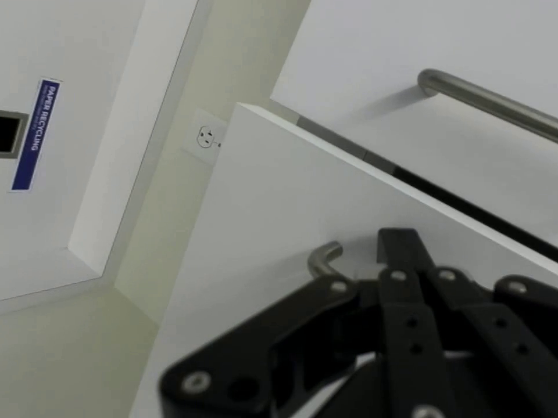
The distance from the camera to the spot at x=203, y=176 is 715 mm.
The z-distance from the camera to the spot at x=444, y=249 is 160 mm.
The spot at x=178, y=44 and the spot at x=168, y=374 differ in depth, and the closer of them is the spot at x=168, y=374.
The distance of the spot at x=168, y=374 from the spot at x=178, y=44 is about 690 mm.
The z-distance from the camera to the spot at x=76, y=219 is 833 mm.
